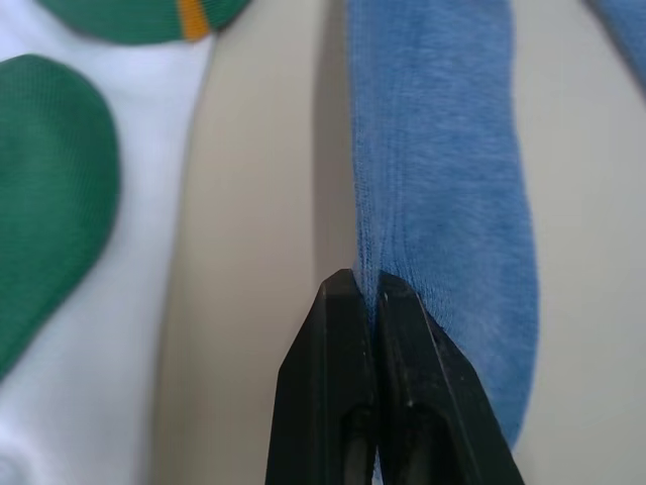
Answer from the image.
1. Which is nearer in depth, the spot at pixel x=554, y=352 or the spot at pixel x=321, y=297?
The spot at pixel x=321, y=297
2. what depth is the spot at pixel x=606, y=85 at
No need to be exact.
13 cm
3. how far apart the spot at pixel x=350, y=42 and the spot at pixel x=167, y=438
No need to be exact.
13 cm
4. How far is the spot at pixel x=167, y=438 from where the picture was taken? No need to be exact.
10 cm
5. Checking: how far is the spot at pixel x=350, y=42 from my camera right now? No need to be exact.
12 cm
